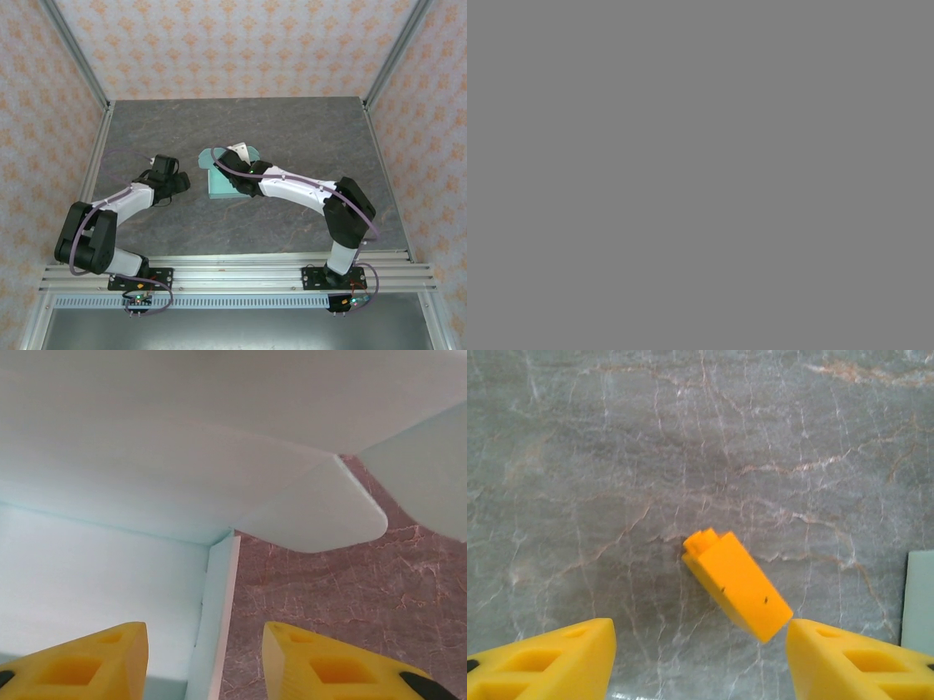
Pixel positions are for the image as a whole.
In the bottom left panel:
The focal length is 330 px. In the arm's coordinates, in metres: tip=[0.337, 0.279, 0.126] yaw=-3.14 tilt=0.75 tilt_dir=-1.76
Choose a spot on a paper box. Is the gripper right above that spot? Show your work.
Paper box: pixel (78, 576)
Going straight down, the gripper lands at: (173, 622)
Error right in the image ≈ -0.057 m
Error up in the image ≈ 0.026 m
Image right, in the arm's axes = (cos(yaw), sin(yaw)) = (cos(-3.14), sin(-3.14)) = (-1.000, -0.002)
Image up, in the arm's axes = (-sin(yaw), cos(yaw)) = (0.002, -1.000)
Move = error right × image right + error up × image up = -0.057 × (-1.000, -0.002) + 0.026 × (0.002, -1.000) = (0.057, -0.026) m
Target = tip + move = (0.337, 0.279) + (0.057, -0.026) = (0.394, 0.253) m
Distance to move = √(0.057² + (-0.026)²) = 0.063 m
Lined up (within 0.02 m)? 0.063 ≥ 0.02, so no
